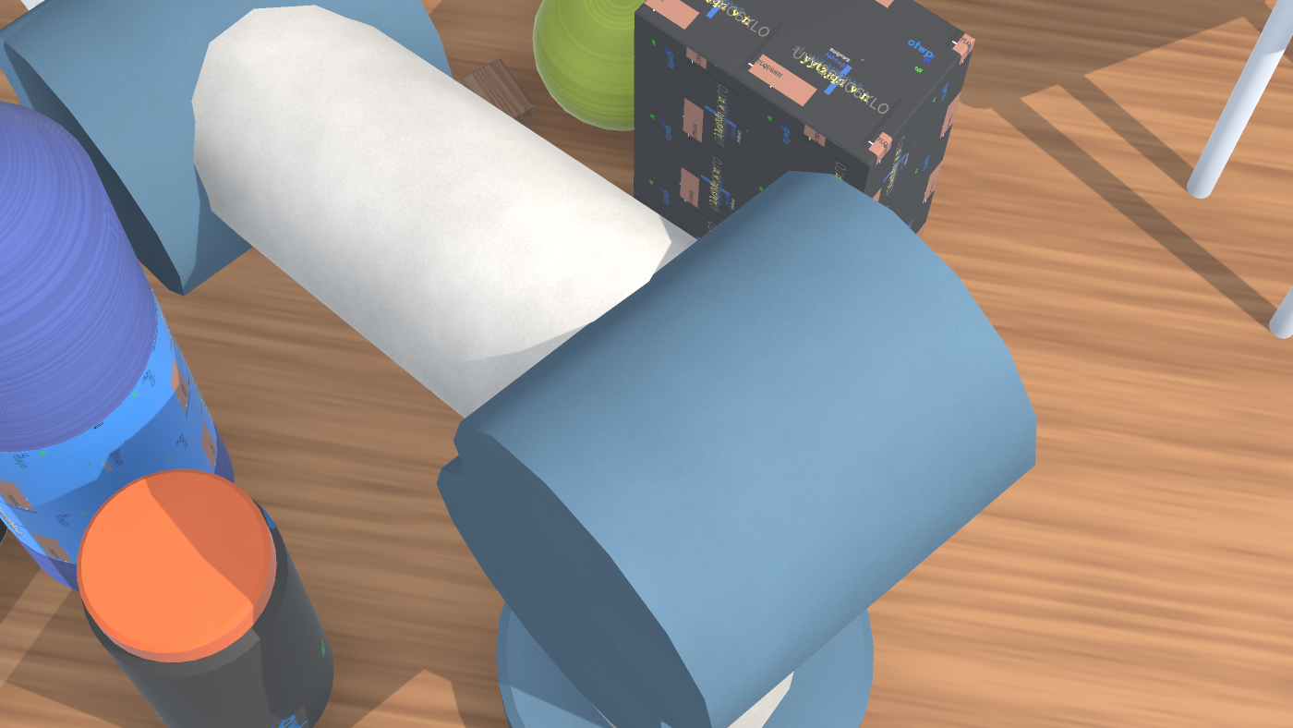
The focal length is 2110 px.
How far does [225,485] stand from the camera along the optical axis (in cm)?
70.0

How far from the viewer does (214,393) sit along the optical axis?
34.37 inches

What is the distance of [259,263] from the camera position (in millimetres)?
898

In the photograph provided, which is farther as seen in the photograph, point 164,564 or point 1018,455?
point 164,564

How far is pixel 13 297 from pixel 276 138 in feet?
0.312

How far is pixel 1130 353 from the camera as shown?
0.883 meters

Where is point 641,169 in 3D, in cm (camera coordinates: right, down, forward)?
(-0.2, -7.9, 86.3)

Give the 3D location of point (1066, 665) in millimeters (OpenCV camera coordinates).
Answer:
(165, 118, 828)

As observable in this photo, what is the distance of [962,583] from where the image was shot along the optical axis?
841mm

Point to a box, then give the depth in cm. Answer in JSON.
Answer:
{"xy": [791, 102], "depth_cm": 74.7}

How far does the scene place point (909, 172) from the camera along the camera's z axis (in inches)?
31.45

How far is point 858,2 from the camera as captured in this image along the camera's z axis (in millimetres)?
764

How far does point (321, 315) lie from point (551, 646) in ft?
0.891

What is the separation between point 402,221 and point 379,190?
1.5 cm

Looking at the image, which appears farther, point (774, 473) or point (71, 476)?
point (71, 476)

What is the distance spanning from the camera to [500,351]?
58.8cm

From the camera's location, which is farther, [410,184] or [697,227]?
[697,227]

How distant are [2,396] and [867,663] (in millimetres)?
331
